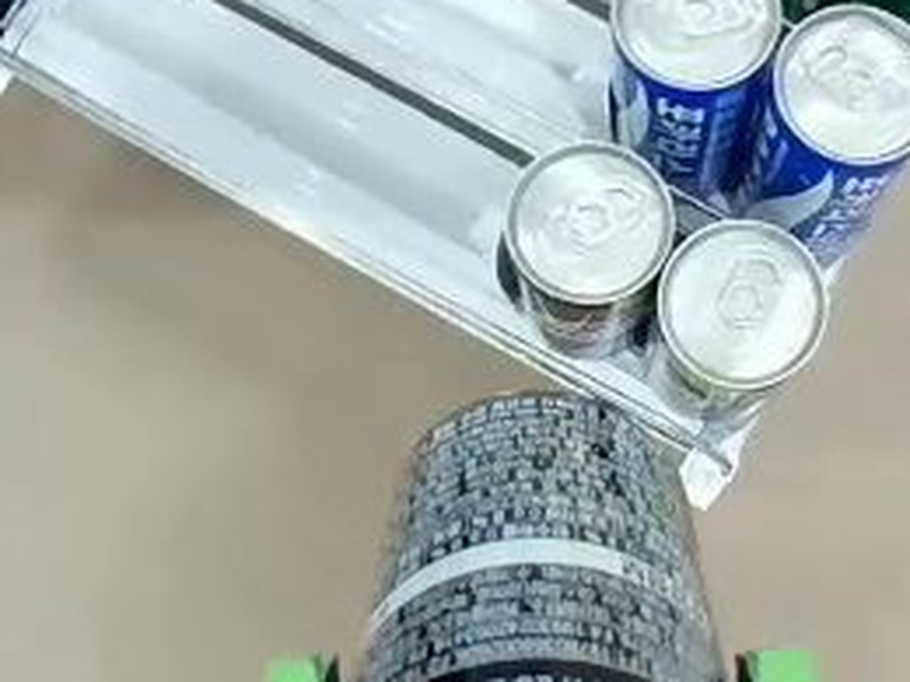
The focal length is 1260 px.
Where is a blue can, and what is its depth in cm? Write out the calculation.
Position in the image: (855, 103)
Opposite edges: (772, 86), (903, 167)
Apparent size = √((903 − 772)² + (167 − 86)²) = 154 px
Actual size ≈ 4.6 cm
Depth = focal length × actual size ÷ apparent size = 1260 × 4.6 ÷ 154 = 37.6 cm
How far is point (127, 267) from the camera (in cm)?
51.5
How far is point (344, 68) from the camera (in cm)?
52.1
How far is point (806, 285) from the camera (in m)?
0.375
